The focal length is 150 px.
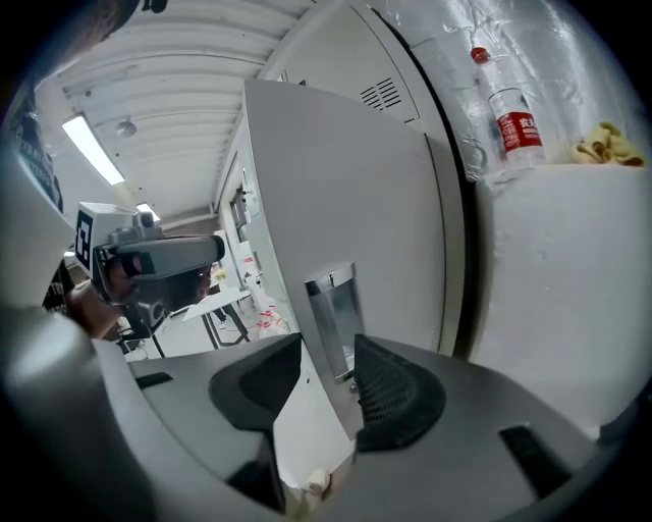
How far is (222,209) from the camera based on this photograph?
11.329 feet

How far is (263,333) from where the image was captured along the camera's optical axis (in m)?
1.402

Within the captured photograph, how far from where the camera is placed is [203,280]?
150mm

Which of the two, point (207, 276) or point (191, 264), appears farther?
point (207, 276)

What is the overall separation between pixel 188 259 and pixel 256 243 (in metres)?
0.686

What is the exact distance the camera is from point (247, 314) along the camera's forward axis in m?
2.798

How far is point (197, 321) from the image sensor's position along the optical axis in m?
1.640

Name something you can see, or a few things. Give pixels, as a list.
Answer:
- polished chrome handle plate (333, 306)

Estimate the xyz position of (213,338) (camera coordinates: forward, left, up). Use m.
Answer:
(1.580, 1.474, -1.021)

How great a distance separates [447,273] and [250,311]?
3349mm

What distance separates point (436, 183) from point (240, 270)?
425.1 centimetres

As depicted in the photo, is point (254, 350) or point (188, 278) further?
point (188, 278)

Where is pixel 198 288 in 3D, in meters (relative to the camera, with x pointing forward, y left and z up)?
(0.147, 0.152, -0.033)

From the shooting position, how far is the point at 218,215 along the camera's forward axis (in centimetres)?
386.8

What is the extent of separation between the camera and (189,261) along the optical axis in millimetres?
106

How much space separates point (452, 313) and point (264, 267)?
76.4 centimetres

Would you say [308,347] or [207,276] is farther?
[207,276]

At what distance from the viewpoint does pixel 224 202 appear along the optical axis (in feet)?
11.318
